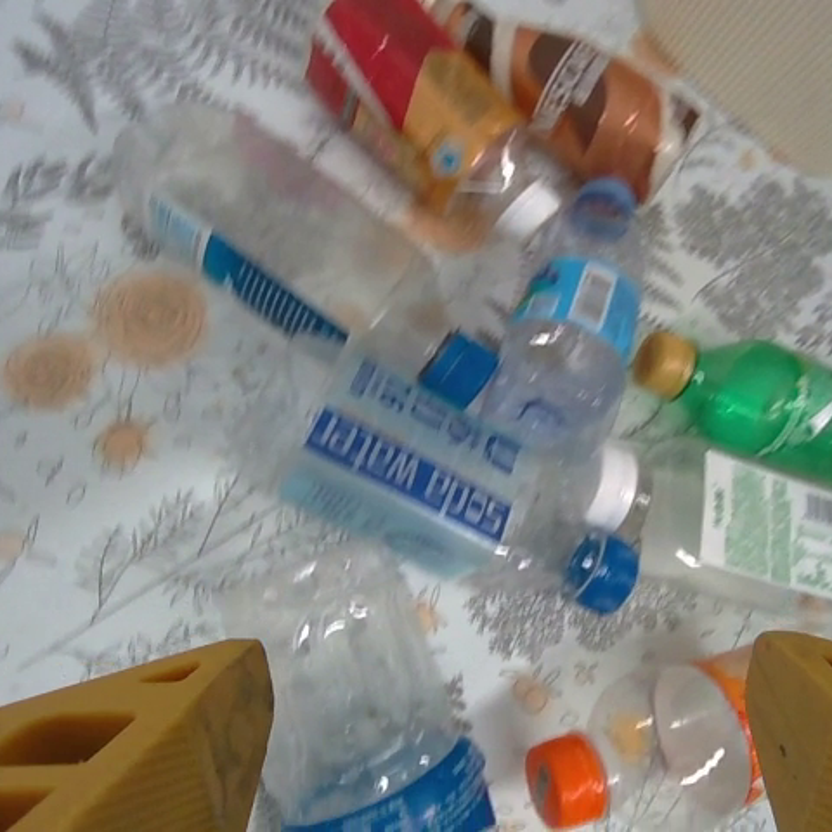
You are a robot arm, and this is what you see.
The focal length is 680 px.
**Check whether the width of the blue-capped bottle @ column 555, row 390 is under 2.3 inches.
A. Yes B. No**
A

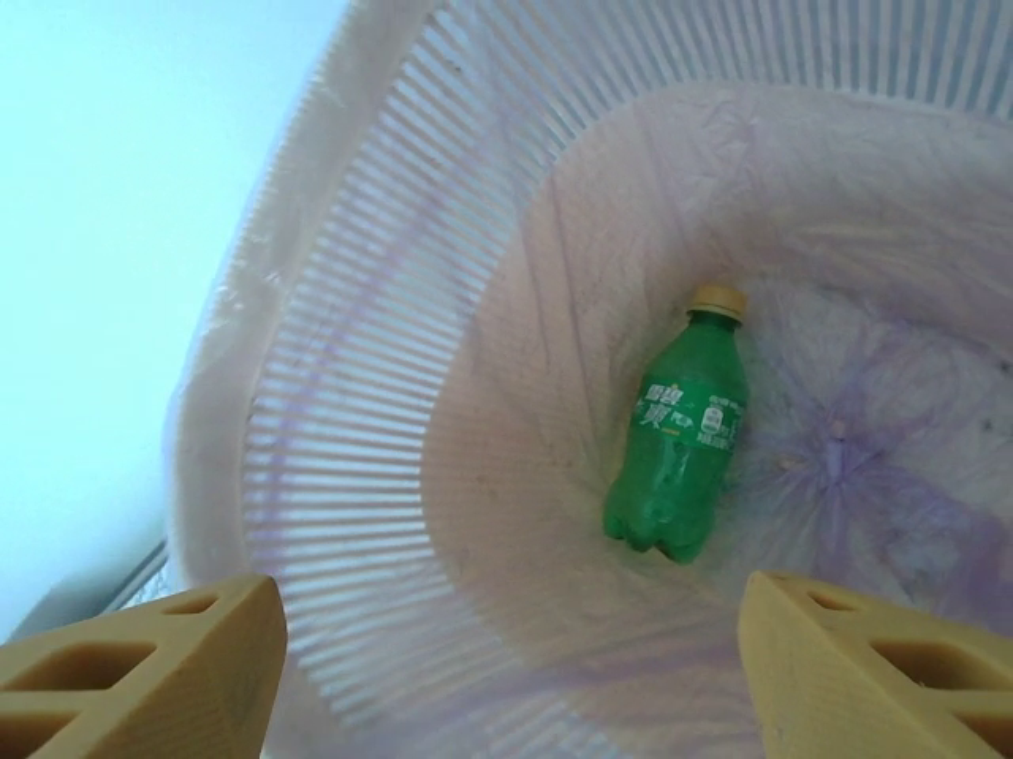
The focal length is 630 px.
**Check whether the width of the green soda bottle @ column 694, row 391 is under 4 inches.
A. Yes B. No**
A

